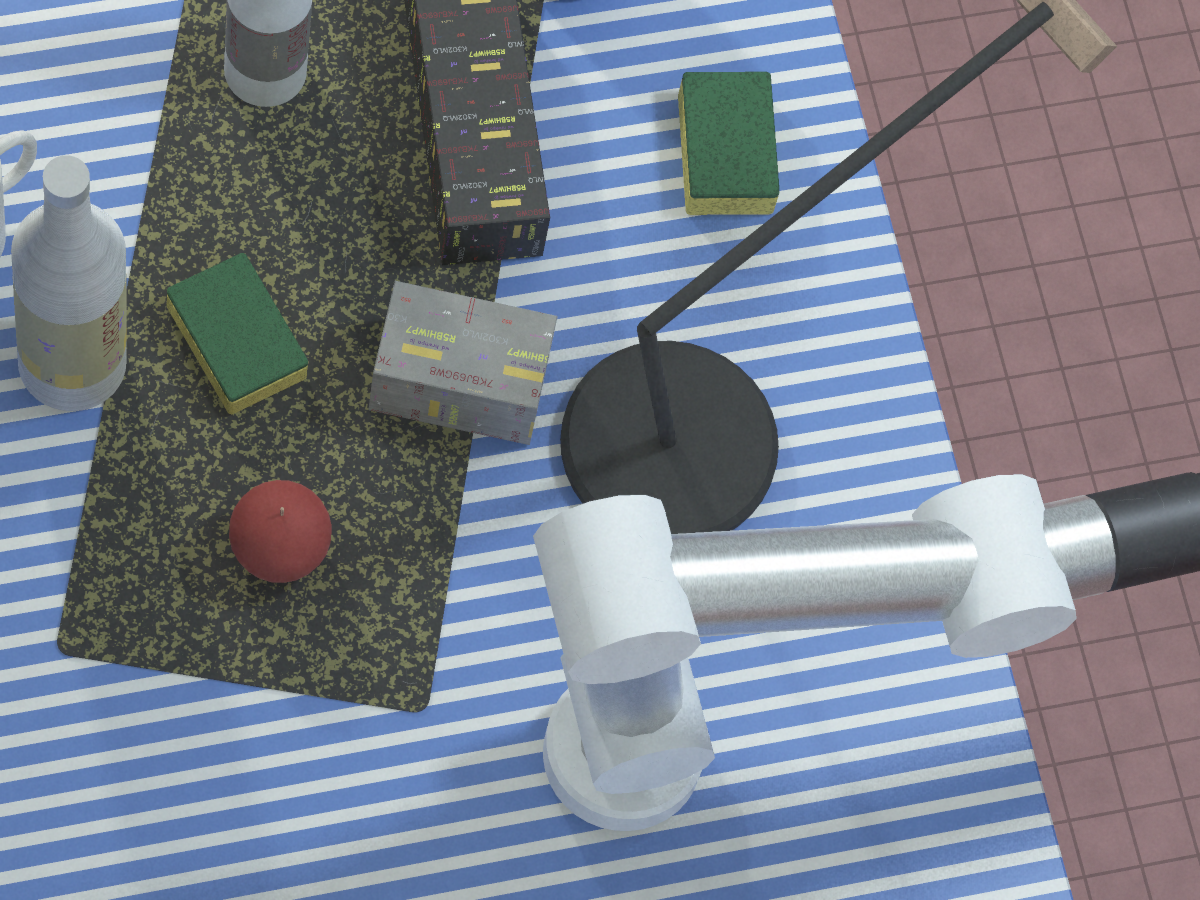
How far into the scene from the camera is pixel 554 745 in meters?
3.052

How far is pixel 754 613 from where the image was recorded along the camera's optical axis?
108.84 inches

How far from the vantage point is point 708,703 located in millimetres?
3111

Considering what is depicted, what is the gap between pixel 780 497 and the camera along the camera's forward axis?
3175mm

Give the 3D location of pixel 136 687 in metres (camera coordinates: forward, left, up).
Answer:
(3.076, 0.318, -0.163)

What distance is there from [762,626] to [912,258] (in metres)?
1.369

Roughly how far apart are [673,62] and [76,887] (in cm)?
76.0

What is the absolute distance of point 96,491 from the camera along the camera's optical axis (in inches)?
123.04

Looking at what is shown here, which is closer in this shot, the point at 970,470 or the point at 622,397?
the point at 622,397

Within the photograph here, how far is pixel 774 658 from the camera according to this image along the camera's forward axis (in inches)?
123.18

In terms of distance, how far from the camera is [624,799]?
9.982 feet

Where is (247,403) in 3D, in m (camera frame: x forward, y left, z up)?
(3.152, 0.248, 0.033)

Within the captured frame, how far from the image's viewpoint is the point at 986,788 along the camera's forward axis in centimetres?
310.7

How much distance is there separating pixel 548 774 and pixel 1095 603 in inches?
41.04

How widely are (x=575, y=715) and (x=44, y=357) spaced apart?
0.443 m

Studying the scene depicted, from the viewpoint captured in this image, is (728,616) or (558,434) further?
(558,434)

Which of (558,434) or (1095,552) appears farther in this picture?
(558,434)
